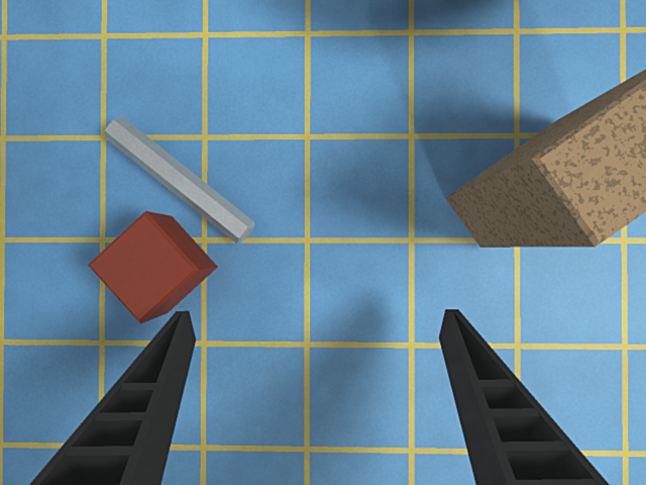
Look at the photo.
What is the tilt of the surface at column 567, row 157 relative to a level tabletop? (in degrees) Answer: 0
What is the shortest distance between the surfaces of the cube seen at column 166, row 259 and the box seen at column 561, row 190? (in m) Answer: 0.08
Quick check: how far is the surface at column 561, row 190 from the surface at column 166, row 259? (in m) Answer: 0.10
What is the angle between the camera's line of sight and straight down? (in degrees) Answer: 2
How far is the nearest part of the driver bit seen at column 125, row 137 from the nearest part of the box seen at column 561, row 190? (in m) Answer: 0.06
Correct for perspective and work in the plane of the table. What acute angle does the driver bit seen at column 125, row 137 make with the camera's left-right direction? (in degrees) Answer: 39
